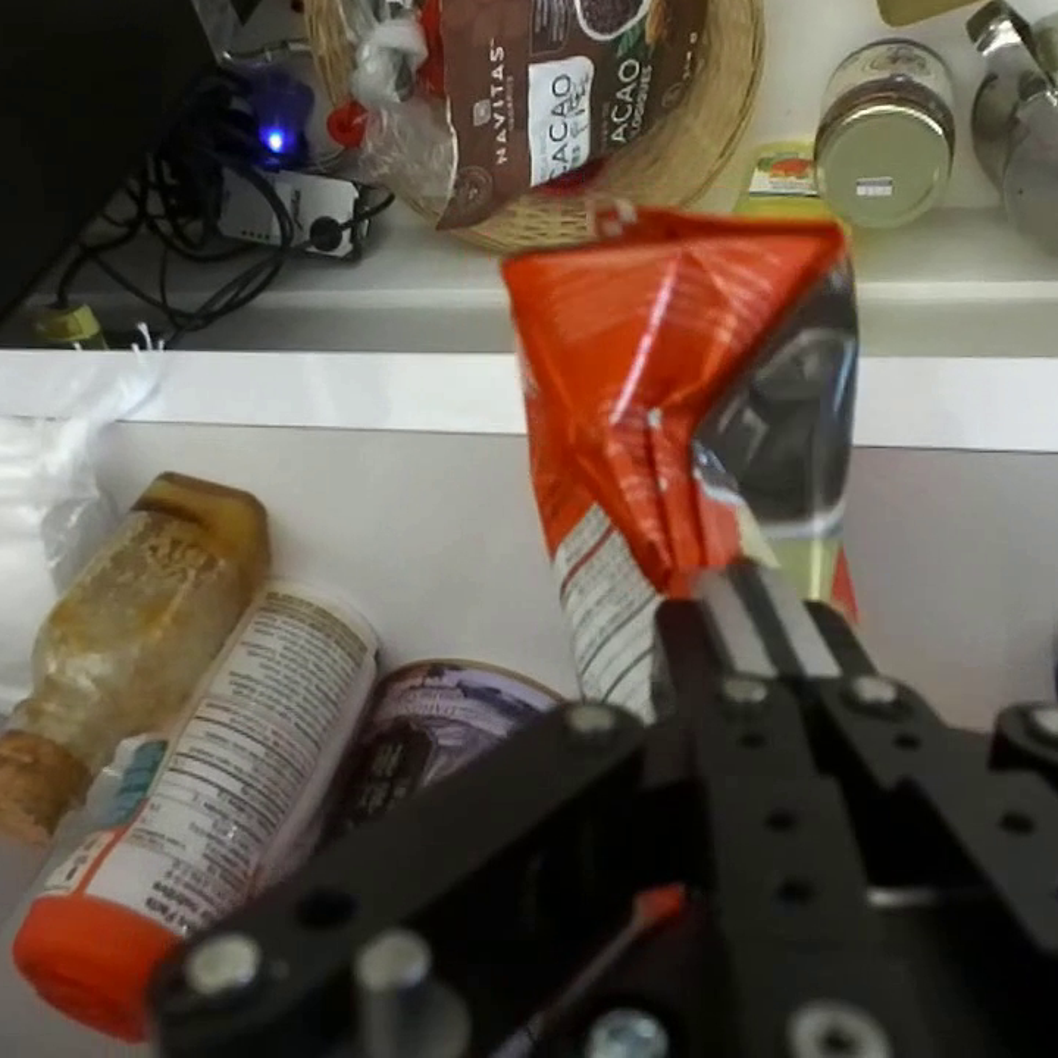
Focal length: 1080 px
Question: To bring the corked bottle located at (143, 619) toward the packet located at (685, 318), should the gripper drag it leftward in the image?
Answer: no

Question: If the robot grabbed the packet located at (685, 318) when it meant to grab the corked bottle located at (143, 619), did it err to the right or left?
Answer: right

Question: In OpenGL-style texture coordinates with v = 0 at the bottom of the image, which has the smaller v, the packet located at (685, 318) or the corked bottle located at (143, 619)?
Answer: the corked bottle

